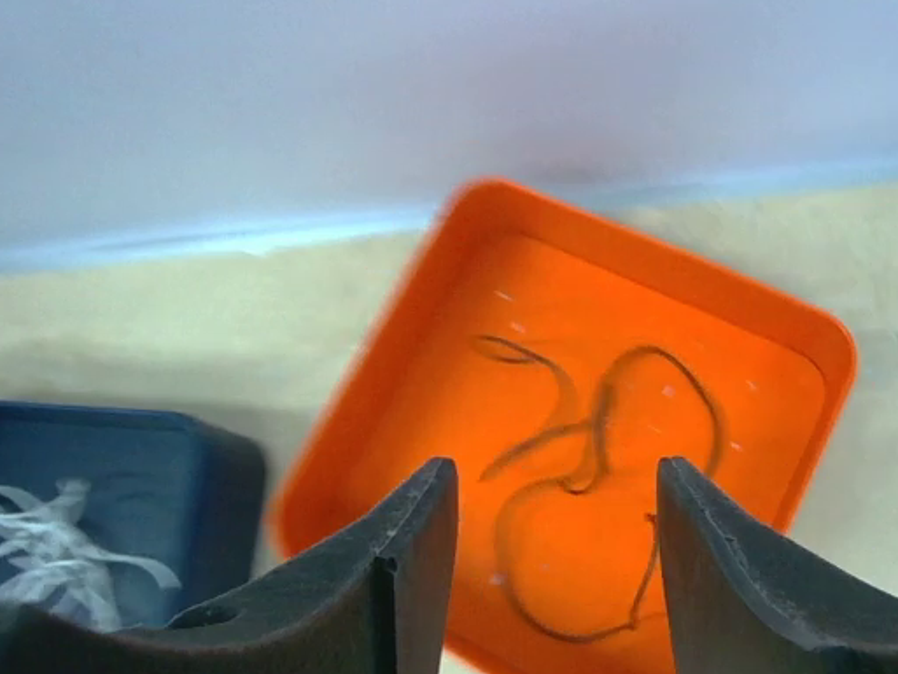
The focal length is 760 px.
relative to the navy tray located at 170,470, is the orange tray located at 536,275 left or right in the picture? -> right
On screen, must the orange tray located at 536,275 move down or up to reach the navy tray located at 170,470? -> down
